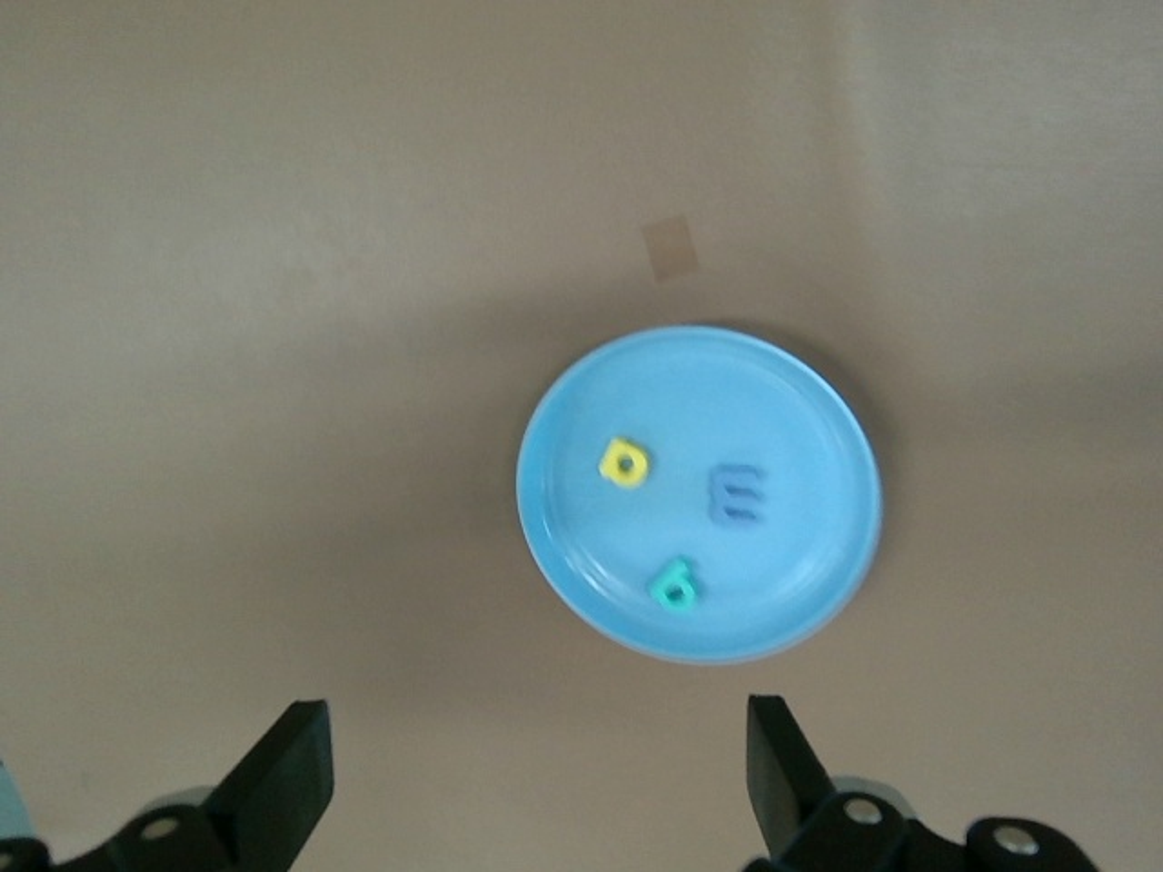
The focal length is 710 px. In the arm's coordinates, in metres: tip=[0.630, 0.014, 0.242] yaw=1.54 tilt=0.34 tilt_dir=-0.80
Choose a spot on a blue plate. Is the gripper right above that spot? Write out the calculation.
Blue plate: at (844, 544)
Spot straight below the gripper: (674, 412)
Error right in the picture ≈ 0.095 m
Error up in the picture ≈ -0.068 m
Picture right, in the arm's axes = (cos(yaw), sin(yaw)) = (cos(1.54), sin(1.54)) = (0.031, 1.000)
Picture up, in the arm's axes = (-sin(yaw), cos(yaw)) = (-1.000, 0.031)
Move = error right * picture right + error up * picture up = 0.095 * (0.031, 1.000) + (-0.068) * (-1.000, 0.031) = (0.071, 0.093) m
Target = tip + move = (0.630, 0.014) + (0.071, 0.093) = (0.701, 0.107) m
Length of the move = sqrt(0.071^2 + 0.093^2) = 0.117 m
Lined up (within 0.02 m)? 0.117 >= 0.02, so no
